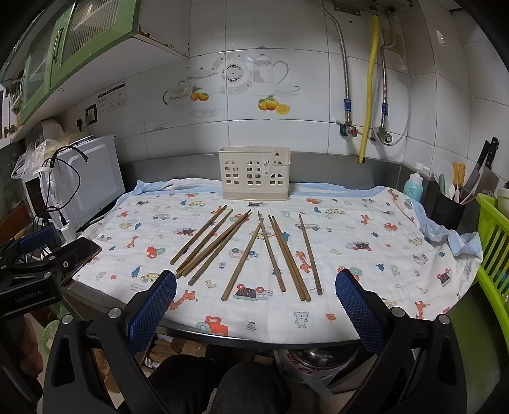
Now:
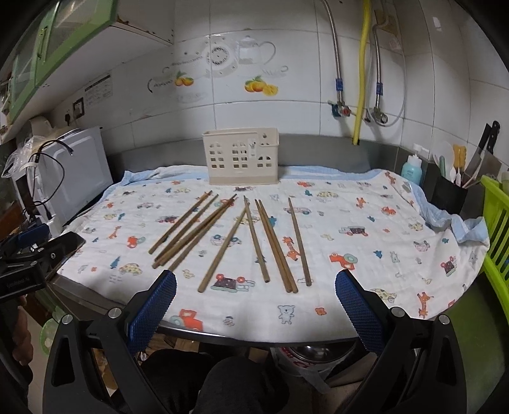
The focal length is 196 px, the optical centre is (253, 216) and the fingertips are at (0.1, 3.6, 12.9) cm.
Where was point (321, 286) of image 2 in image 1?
[330, 296]
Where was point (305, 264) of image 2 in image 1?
[317, 275]
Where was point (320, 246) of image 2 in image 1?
[328, 260]
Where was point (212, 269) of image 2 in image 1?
[233, 280]
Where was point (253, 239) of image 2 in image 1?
[269, 253]
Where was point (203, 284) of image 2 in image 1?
[226, 294]
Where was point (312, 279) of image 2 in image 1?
[322, 289]
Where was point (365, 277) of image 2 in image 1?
[368, 287]
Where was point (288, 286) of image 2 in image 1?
[302, 295]
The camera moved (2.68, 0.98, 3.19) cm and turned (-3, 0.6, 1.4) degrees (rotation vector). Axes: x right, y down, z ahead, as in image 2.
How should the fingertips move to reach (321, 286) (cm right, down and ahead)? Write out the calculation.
Match in image 1: (330, 296)
Lens distortion: too large to triangulate
Depth by eye ≈ 24.0 cm
Right of the camera ≈ 9.0 cm
Down from the camera ≈ 9.4 cm
From the fingertips = (right, down, depth) − fingertips = (9.0, 9.4, 24.0) − (0.1, 3.6, 12.9) = (8.9, 5.8, 11.1) cm
Between the fingers? no
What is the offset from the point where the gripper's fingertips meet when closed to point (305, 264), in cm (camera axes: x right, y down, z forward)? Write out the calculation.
Match in image 1: (317, 275)
Lens distortion: too large to triangulate
Depth by eye ≈ 27.6 cm
Right of the camera ≈ 7.7 cm
Down from the camera ≈ 7.0 cm
From the fingertips = (right, down, depth) − fingertips = (7.7, 7.0, 27.6) − (0.1, 3.6, 12.9) = (7.6, 3.4, 14.7) cm
Between the fingers? no
